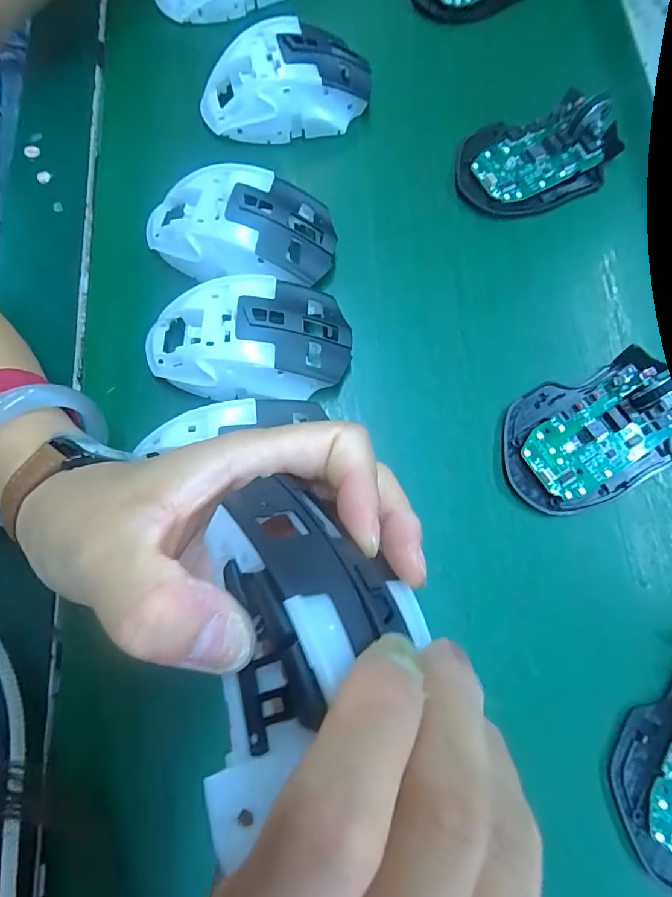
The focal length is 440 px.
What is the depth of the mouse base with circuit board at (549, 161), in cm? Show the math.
Opposite edges: (456, 192), (616, 123)
Physical size ≈ 11.7 cm
Size in the image = √((616 − 456)² + (192 − 123)²) = 174 px
Depth = focal length × physical size ÷ size in the image = 440 × 11.7 ÷ 174 = 29.6 cm
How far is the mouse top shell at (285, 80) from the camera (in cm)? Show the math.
Opposite edges: (202, 93), (370, 93)
Physical size ≈ 11.3 cm
Size in the image = 370 − 202 = 168 px
Depth = focal length × physical size ÷ size in the image = 440 × 11.3 ÷ 168 = 29.6 cm
